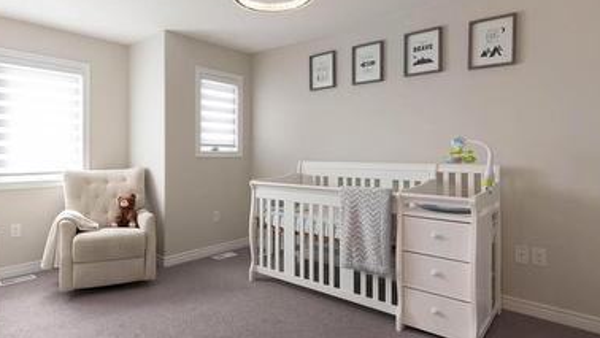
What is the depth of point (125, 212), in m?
3.182
